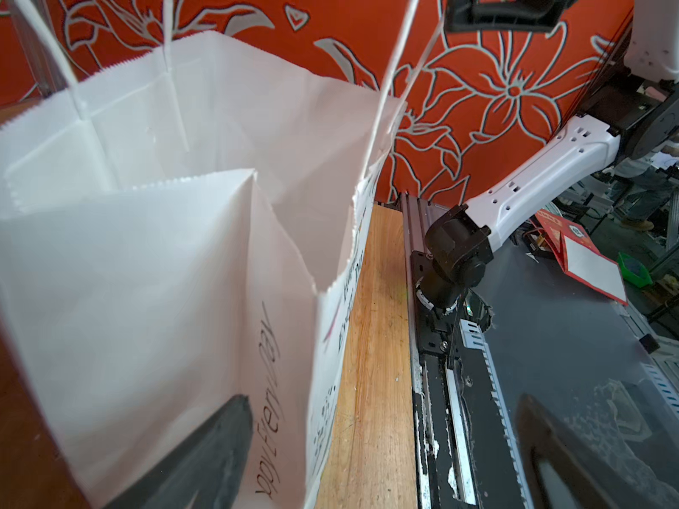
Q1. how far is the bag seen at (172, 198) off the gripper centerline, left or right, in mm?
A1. left 74

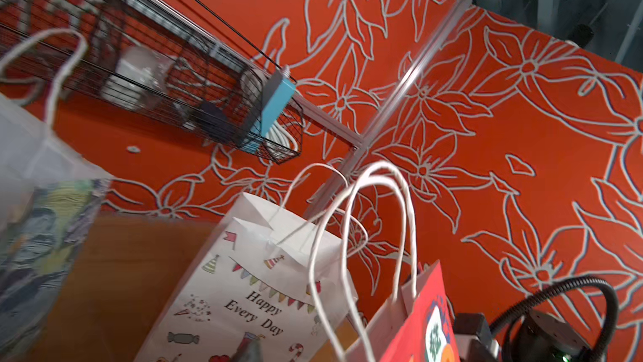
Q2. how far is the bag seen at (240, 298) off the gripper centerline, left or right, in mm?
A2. left 168

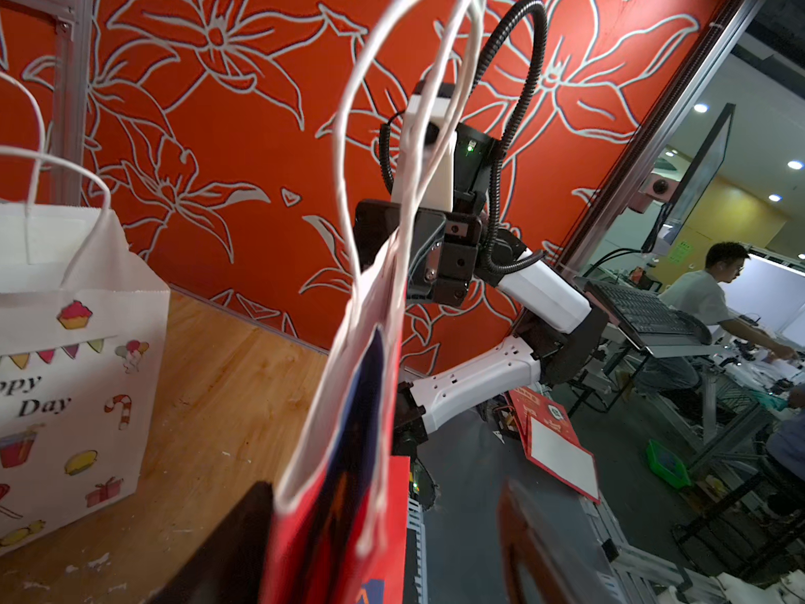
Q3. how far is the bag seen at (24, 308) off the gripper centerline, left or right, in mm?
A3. left 254

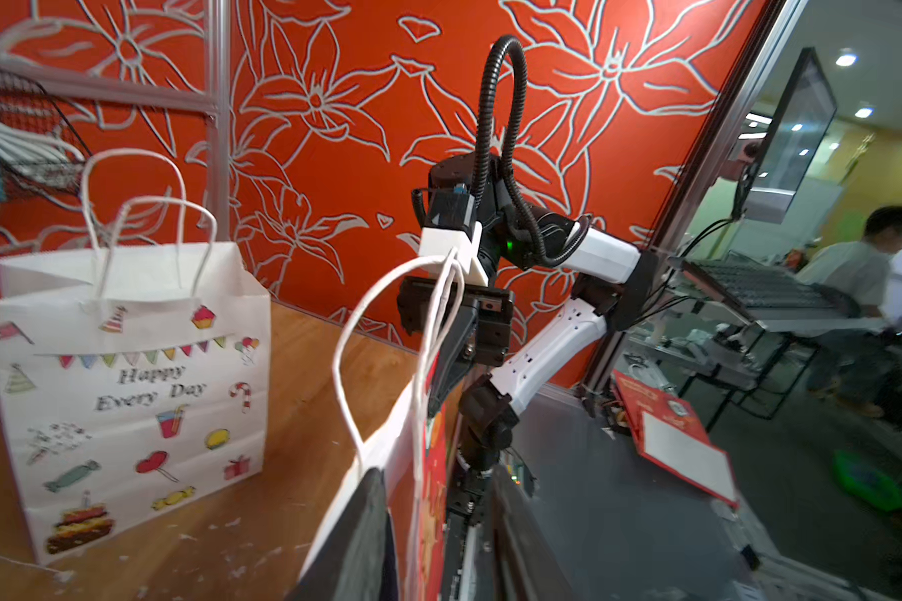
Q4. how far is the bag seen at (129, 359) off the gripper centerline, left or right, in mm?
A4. left 296

